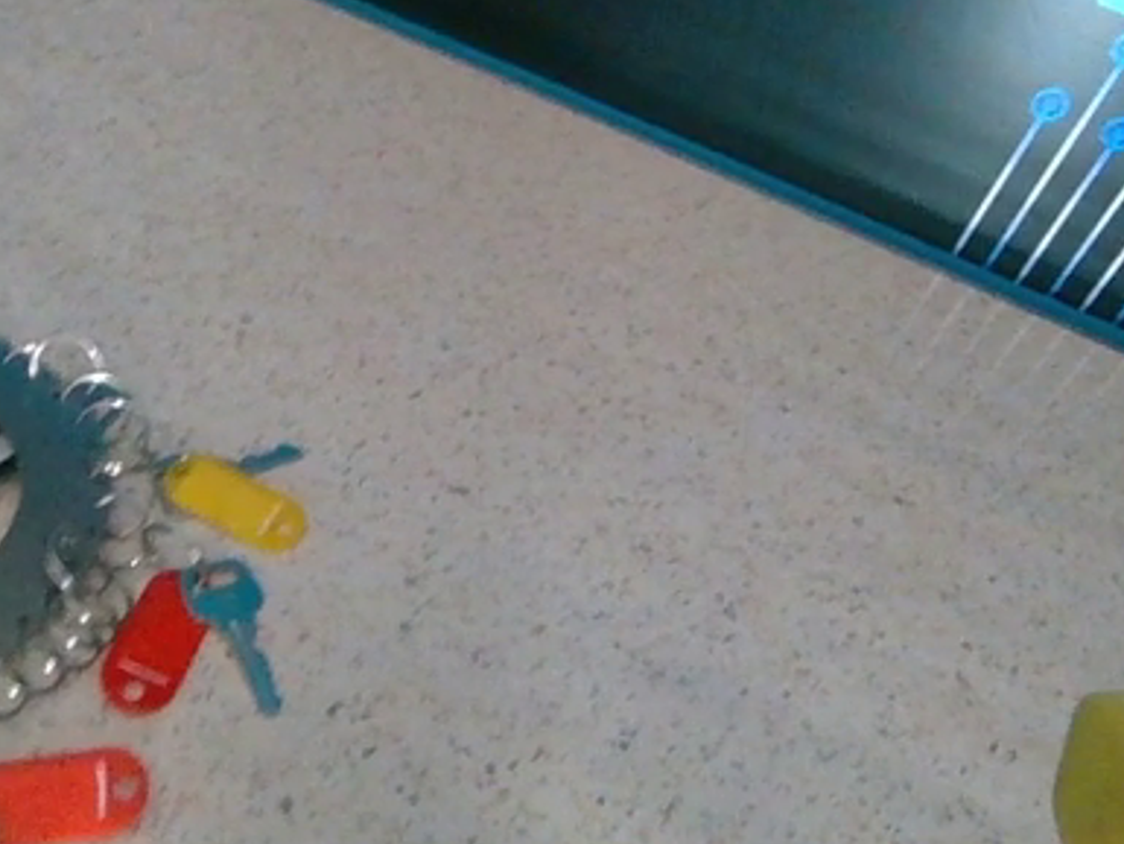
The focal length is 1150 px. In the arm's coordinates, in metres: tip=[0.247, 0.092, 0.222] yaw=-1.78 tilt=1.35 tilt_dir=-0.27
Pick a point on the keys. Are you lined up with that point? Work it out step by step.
Keys: at (191, 594)
Going straight down, the gripper lands: below the image
Offset right in the image ≈ -0.038 m
Offset up in the image ≈ 0.164 m
Image right, in the arm's axes = (cos(yaw), sin(yaw)) = (cos(-1.78), sin(-1.78)) = (-0.208, -0.978)
Image up, in the arm's axes = (-sin(yaw), cos(yaw)) = (0.978, -0.208)
Move = offset right · image right + offset up · image up = -0.038 · (-0.208, -0.978) + 0.164 · (0.978, -0.208) = (0.168, 0.003) m
New position = tip + move = (0.247, 0.092) + (0.168, 0.003) = (0.415, 0.095) m
Distance to move = √(0.168² + 0.003²) = 0.168 m
Lined up (within 0.02 m)? 0.168 ≥ 0.02, so no
